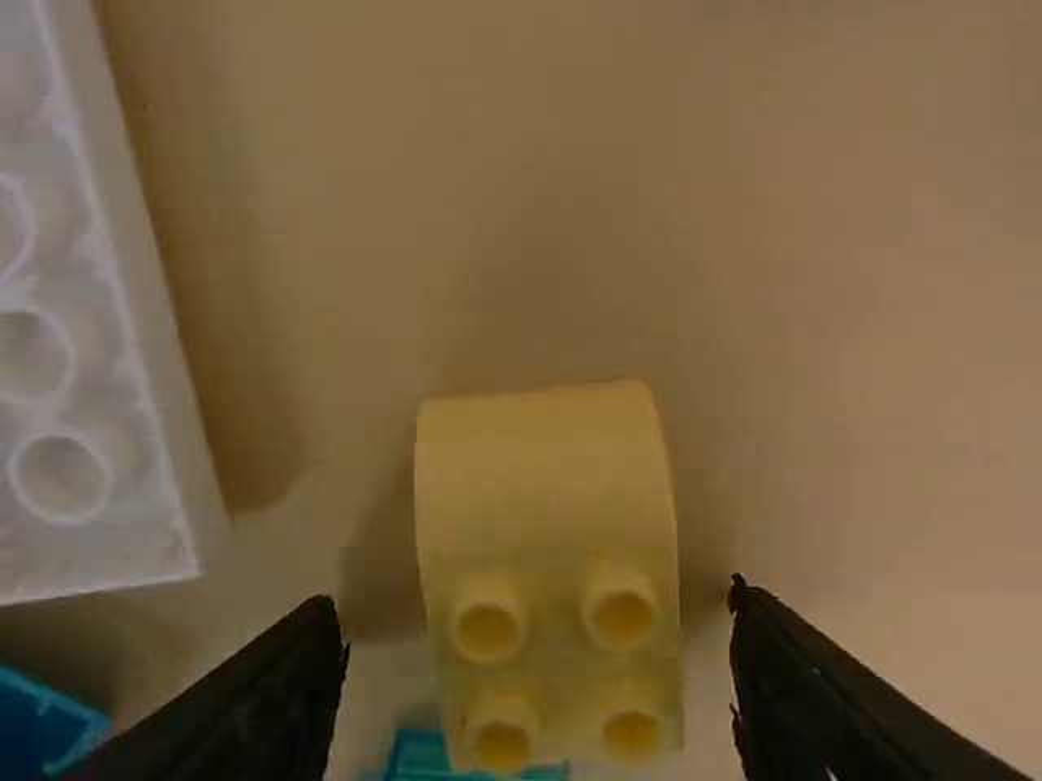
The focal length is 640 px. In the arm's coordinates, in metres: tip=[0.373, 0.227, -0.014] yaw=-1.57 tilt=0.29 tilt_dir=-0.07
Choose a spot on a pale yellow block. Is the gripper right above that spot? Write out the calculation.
Pale yellow block: at (547, 524)
Going straight down, the gripper lands at: (538, 627)
Error right in the image ~ 0.001 m
Error up in the image ~ 0.021 m
Image right, in the arm's axes = (cos(yaw), sin(yaw)) = (cos(-1.57), sin(-1.57)) = (0.001, -1.000)
Image up, in the arm's axes = (-sin(yaw), cos(yaw)) = (1.000, 0.001)
Move = error right * image right + error up * image up = 0.001 * (0.001, -1.000) + 0.021 * (1.000, 0.001) = (0.021, -0.001) m
New position = tip + move = (0.373, 0.227) + (0.021, -0.001) = (0.394, 0.226) m
Length of the move = sqrt(0.021**2 + (-0.001)**2) = 0.021 m
Lined up (within 0.02 m)? 0.021 >= 0.02, so no
